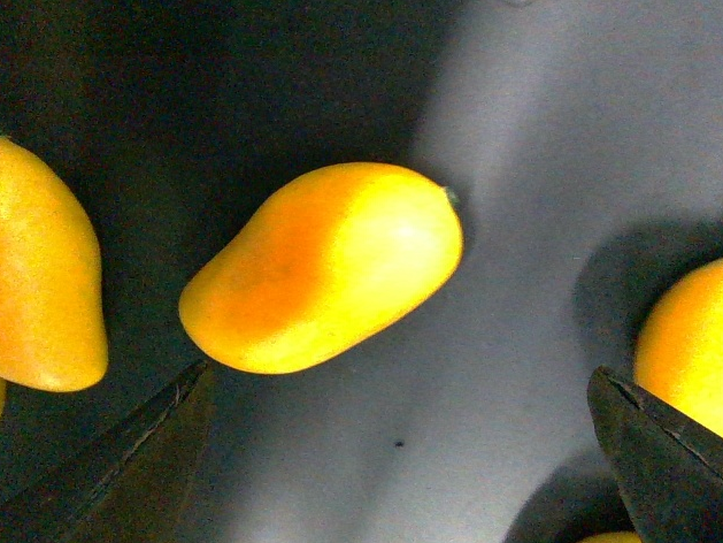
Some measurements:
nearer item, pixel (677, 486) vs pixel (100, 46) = pixel (677, 486)
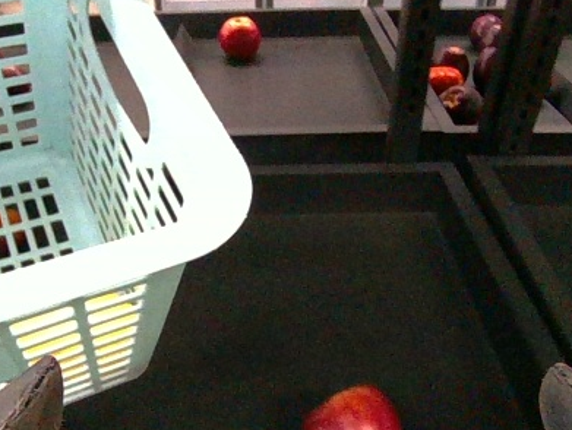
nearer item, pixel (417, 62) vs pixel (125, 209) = pixel (125, 209)
